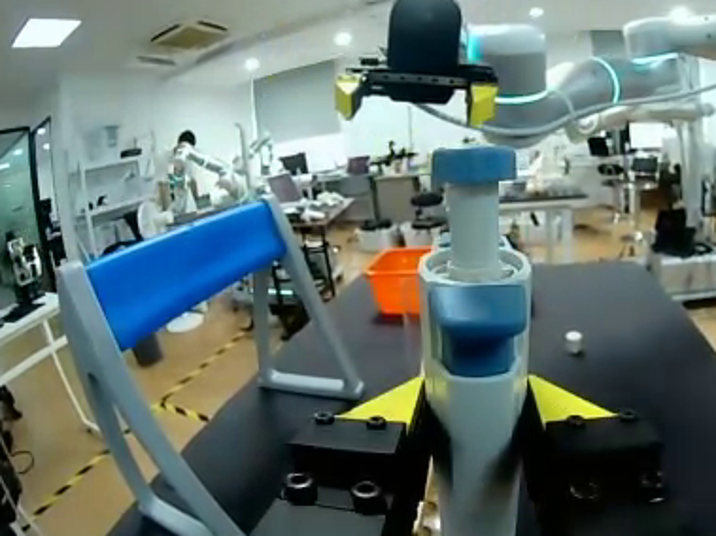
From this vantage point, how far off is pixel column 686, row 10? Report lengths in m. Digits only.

2.633

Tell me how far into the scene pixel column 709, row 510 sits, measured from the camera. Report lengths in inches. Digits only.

7.7

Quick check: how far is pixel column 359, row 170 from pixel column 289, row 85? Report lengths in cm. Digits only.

191.4

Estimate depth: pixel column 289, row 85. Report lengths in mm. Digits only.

5823

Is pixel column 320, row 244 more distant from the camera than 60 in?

yes

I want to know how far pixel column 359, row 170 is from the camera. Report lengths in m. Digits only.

5.472

